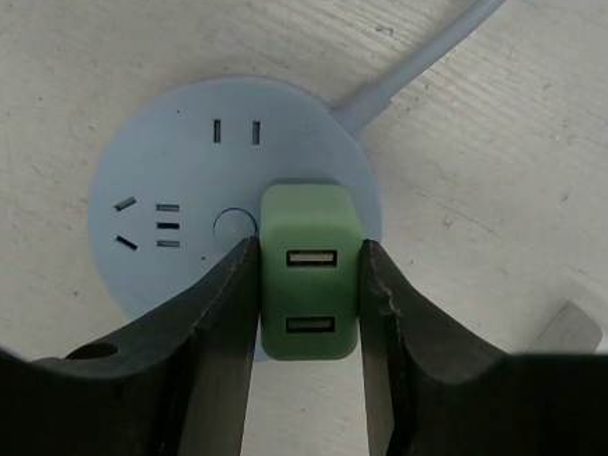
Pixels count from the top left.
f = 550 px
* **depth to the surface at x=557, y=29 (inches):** 8
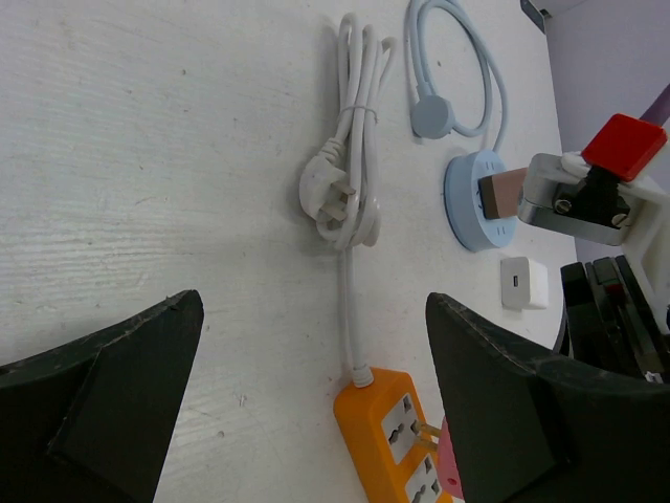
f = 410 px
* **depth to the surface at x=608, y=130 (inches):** 6
